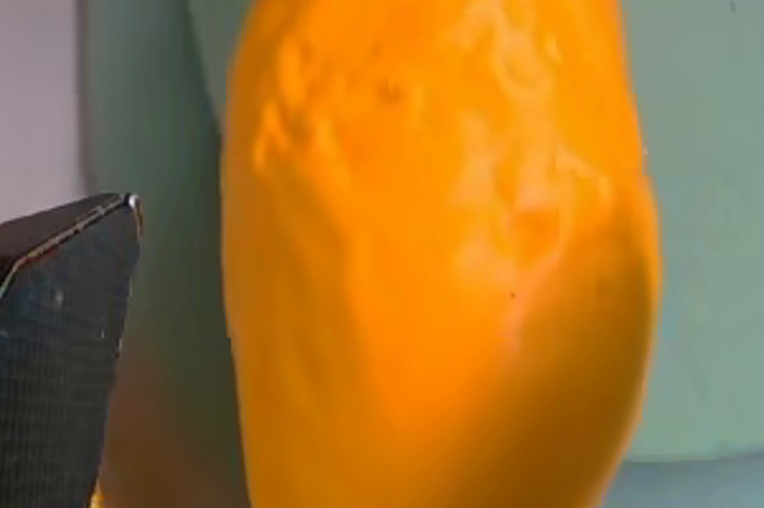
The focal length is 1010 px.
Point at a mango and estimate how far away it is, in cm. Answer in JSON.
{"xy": [447, 262], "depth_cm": 10.7}
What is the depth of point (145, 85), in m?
0.17
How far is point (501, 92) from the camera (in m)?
0.11
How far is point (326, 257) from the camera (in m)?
0.11
